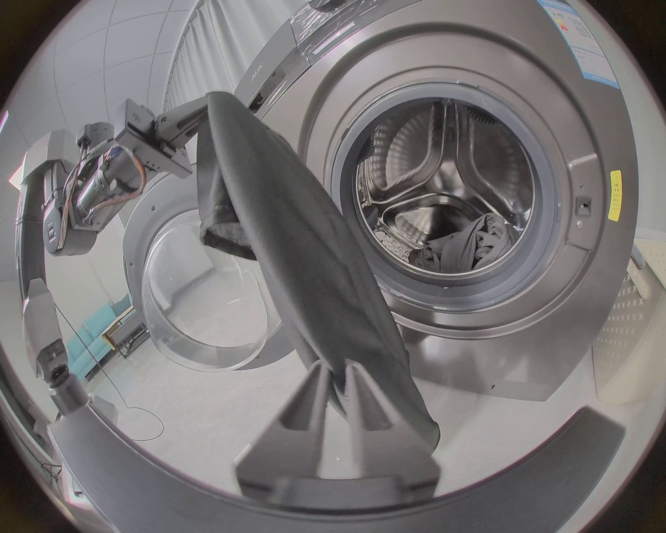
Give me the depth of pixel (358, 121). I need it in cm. 19.6 cm
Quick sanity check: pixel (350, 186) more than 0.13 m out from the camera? yes
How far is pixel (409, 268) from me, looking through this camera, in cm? 36.2 cm
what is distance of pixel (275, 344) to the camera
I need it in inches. 14.6 in
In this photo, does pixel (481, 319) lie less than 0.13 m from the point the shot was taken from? no
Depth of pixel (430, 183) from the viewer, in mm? 424 mm
